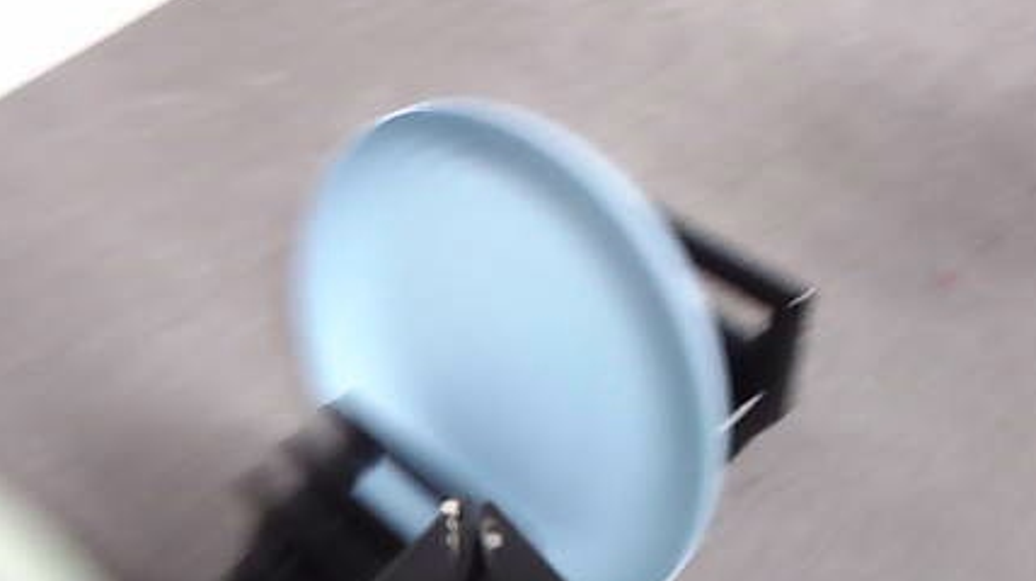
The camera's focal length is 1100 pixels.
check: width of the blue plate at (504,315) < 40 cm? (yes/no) yes
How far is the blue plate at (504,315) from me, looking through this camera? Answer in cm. ~43.7 cm
